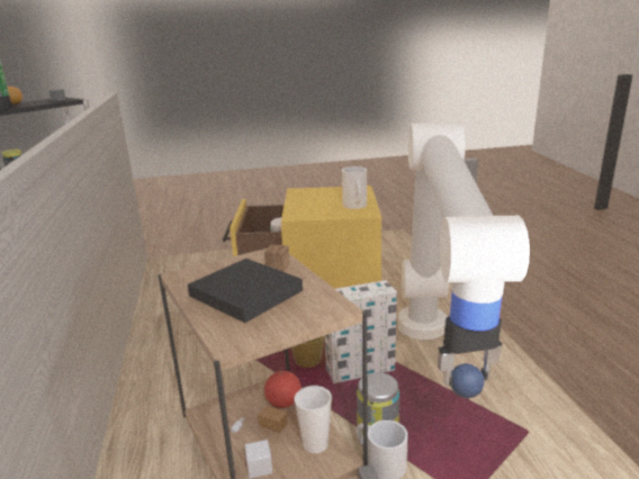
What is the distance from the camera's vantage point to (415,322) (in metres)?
1.343

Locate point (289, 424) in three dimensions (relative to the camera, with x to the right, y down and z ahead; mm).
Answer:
(-60, 372, 1039)

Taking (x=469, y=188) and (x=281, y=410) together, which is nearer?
(x=469, y=188)

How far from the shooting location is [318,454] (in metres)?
0.962

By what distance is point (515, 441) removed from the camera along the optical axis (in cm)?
99.4

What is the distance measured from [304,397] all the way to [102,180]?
0.765 meters

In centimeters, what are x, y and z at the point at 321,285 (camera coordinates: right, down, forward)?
(0.3, 8.0, 90.8)

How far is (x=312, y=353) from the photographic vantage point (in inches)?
47.95

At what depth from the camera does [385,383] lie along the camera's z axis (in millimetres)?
1002

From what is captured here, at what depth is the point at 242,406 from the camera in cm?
109.5

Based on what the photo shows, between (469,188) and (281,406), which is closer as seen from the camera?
(469,188)

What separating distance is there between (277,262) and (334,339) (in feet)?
0.893

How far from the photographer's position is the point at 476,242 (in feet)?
2.382

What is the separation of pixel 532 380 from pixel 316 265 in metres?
0.597

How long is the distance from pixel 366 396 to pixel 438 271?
1.627ft

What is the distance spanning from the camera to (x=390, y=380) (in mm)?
1011

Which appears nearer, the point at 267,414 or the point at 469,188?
the point at 469,188
